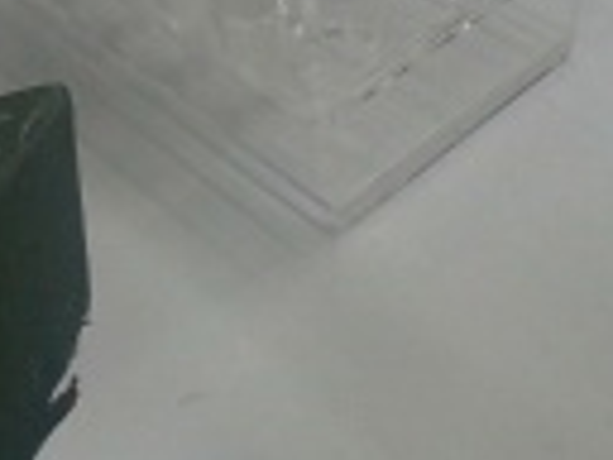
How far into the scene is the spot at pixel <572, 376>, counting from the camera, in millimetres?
192 millimetres
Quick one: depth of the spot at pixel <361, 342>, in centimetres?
20.1 centimetres
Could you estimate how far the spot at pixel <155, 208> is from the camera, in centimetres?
22.8 centimetres
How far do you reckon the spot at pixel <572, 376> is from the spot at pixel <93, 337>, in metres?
0.092 metres
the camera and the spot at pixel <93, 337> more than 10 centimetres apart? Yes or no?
Yes
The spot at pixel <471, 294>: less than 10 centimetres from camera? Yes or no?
No
